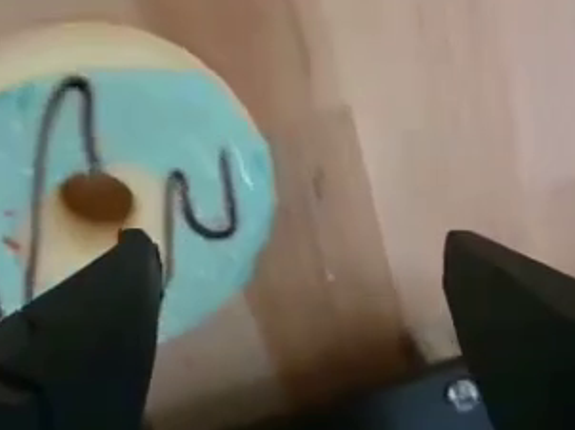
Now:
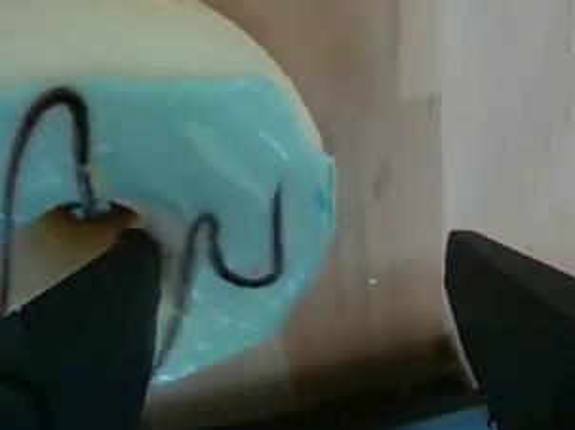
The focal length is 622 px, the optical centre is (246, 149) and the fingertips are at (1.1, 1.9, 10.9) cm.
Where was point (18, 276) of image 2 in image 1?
[44, 231]
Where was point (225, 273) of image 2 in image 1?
[195, 224]
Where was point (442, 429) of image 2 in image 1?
[415, 404]
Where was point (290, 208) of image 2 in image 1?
[236, 168]
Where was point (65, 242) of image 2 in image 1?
[77, 221]
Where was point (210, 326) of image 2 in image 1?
[190, 277]
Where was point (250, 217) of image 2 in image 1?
[207, 173]
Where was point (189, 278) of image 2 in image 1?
[170, 229]
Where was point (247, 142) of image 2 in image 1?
[199, 115]
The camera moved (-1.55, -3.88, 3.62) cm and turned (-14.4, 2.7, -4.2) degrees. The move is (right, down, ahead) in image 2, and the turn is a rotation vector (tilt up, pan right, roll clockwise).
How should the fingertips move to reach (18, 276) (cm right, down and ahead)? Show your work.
Same point in image 1: (44, 231)
Lens distortion: small
With the camera's turn undone = (44, 231) rotated by (14.4, -2.7, 4.2) degrees = (11, 58)
Parallax in y = 58 - 276 = -218 px
Pixels from centre = 58 - 149 = -91 px
Depth = (focal length * move down - pixels from centre * move ahead) / parallax = (622 * (-3.88) - (-91) * 3.62) / (-218) = (-2413.36 - (-329.42)) / (-218) = -2083.94 / (-218) = 9.6 cm
Right of the camera = (x - centre x) * depth / focal length = (18 - 246) * 9.6 / 622 = -3.5 cm
Down from the camera = (y - centre y) * depth / focal length = (276 - 149) * 9.6 / 622 = 2.0 cm
From the fingertips = (right, down, depth) - fingertips = (-3.5, 2.0, 9.6) - (1.1, 1.9, 10.9) = (-4.6, 0.1, -1.3) cm
If I closed now, would that point be between the fingertips? maybe
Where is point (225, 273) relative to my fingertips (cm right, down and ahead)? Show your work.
Same point in image 1: (195, 224)
Lens distortion: small
With the camera's turn undone = (195, 224) rotated by (14.4, -2.7, 4.2) degrees = (165, 62)
Parallax in y = 62 - 273 = -211 px
Pixels from centre = 62 - 149 = -87 px
Depth = (focal length * move down - pixels from centre * move ahead) / parallax = (622 * (-3.88) - (-87) * 3.62) / (-211) = (-2413.36 - (-314.94)) / (-211) = -2098.42 / (-211) = 9.9 cm
Right of the camera = (x - centre x) * depth / focal length = (225 - 246) * 9.9 / 622 = -0.3 cm
Down from the camera = (y - centre y) * depth / focal length = (273 - 149) * 9.9 / 622 = 2.0 cm
From the fingertips = (right, down, depth) - fingertips = (-0.3, 2.0, 9.9) - (1.1, 1.9, 10.9) = (-1.4, 0.1, -1.0) cm
If I closed now, would that point be between the fingertips? yes
